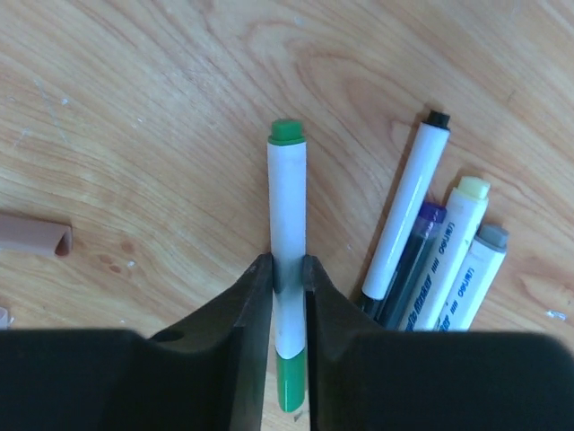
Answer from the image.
Prompt: For this image, determine the depth of point 470,69.
[A] 12.5 centimetres [B] 21.7 centimetres
Response: [A] 12.5 centimetres

Prompt: closer one? point 188,85 / point 145,298
[A] point 188,85 [B] point 145,298
Response: [A] point 188,85

Prompt: Point 470,69 and point 129,311: distance?
[A] 15.9 centimetres [B] 10.0 centimetres [C] 25.3 centimetres [D] 6.3 centimetres
Response: [A] 15.9 centimetres

Prompt: Say whether point 240,101 sits closer to the lens than point 129,311 does.
[A] No [B] Yes
Response: [B] Yes

